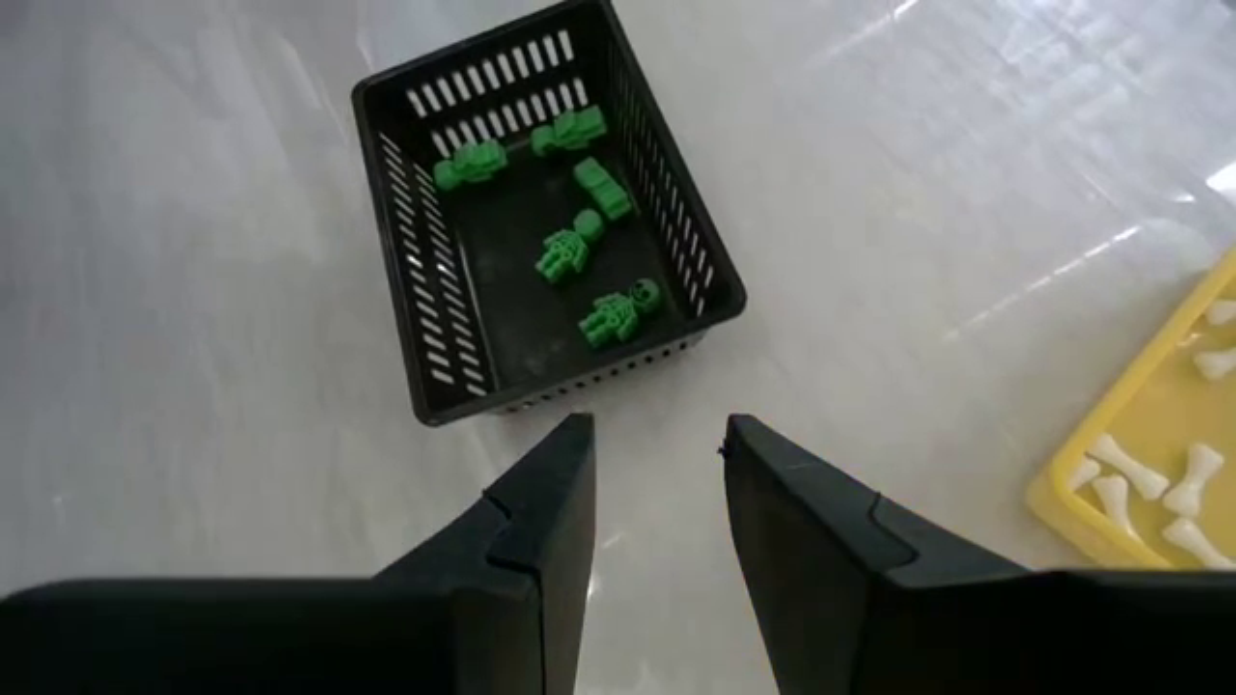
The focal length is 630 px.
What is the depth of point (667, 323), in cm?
25.1
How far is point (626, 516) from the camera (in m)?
0.233
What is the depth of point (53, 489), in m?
0.274
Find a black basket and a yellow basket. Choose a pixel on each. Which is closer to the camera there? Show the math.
Black basket: at (499, 354), depth ≈ 26.0 cm
Yellow basket: at (1165, 408), depth ≈ 21.2 cm
Compare the depths: 21.2 < 26.0
Closer: yellow basket
